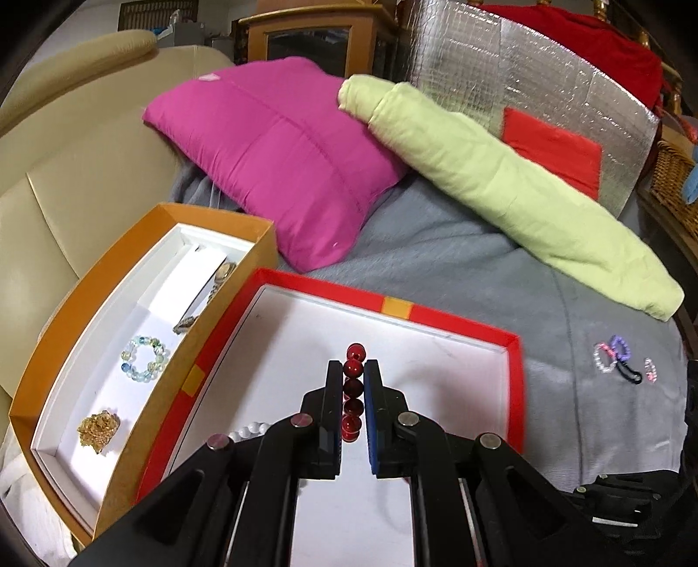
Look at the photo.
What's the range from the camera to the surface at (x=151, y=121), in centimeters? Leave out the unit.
25
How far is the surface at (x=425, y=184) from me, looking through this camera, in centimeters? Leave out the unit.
40
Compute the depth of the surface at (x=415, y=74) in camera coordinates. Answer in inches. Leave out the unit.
26
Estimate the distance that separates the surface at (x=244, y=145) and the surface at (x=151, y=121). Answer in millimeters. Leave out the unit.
198
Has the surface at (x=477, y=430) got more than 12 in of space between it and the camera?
no
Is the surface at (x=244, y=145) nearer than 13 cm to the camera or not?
no
